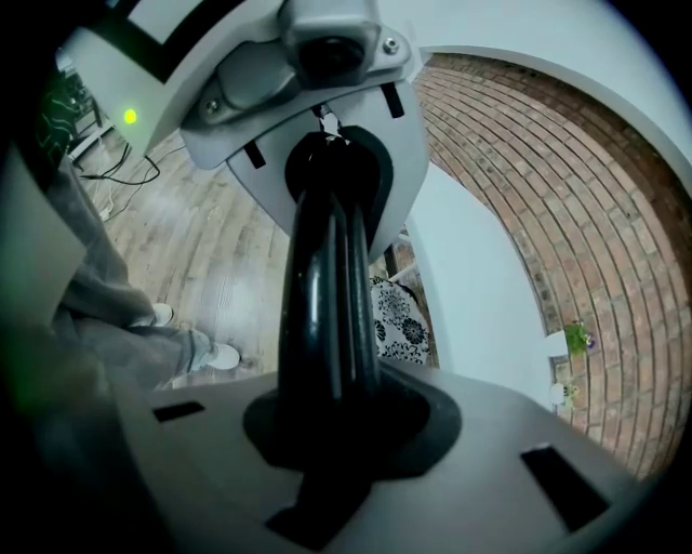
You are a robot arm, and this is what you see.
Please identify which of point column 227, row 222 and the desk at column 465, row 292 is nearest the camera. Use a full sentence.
Comparing point column 227, row 222 with the desk at column 465, row 292, the nearer to the camera is the desk at column 465, row 292.
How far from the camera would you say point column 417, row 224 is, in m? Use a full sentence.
Looking through the camera, point column 417, row 224 is about 0.164 metres away.
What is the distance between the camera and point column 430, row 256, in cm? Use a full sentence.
Seen from the camera, point column 430, row 256 lies at a depth of 14.7 centimetres.
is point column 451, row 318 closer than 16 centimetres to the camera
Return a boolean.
True
